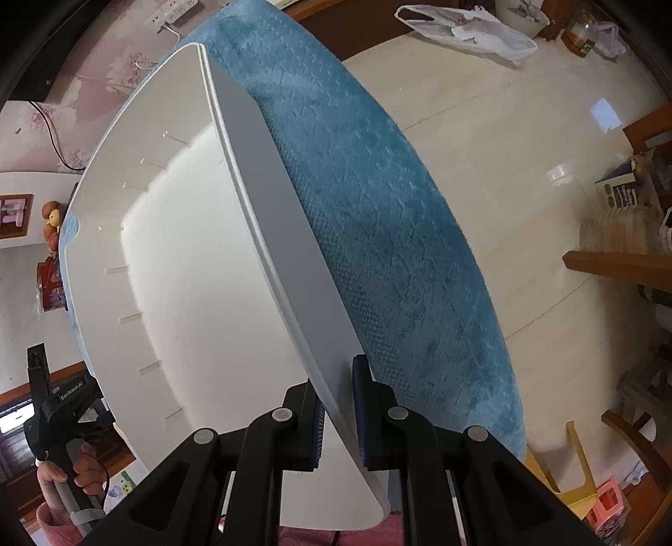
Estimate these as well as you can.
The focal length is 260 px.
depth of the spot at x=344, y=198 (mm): 158
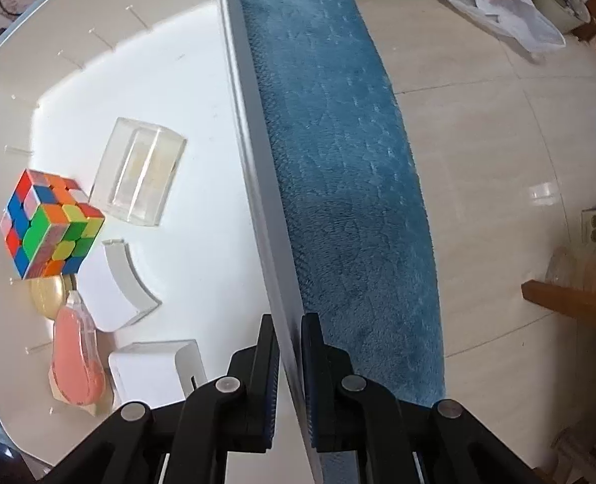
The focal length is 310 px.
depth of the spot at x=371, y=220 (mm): 168
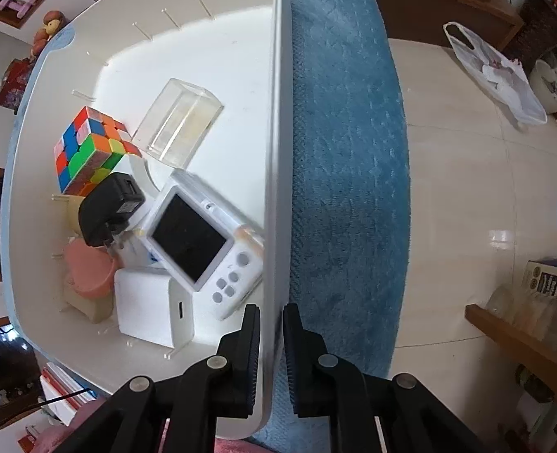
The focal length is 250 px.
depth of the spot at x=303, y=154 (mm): 165
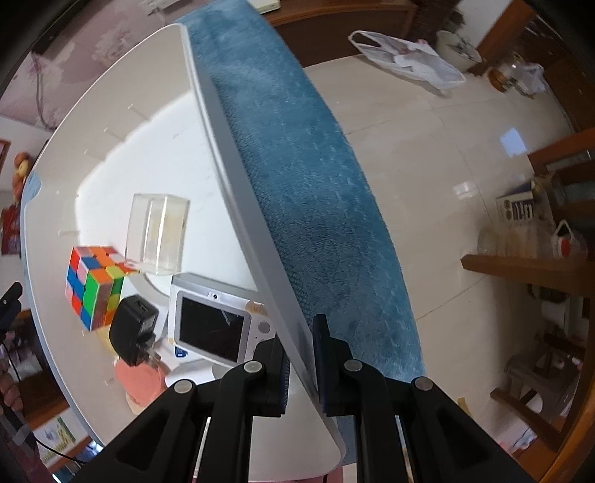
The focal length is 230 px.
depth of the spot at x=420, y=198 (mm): 776
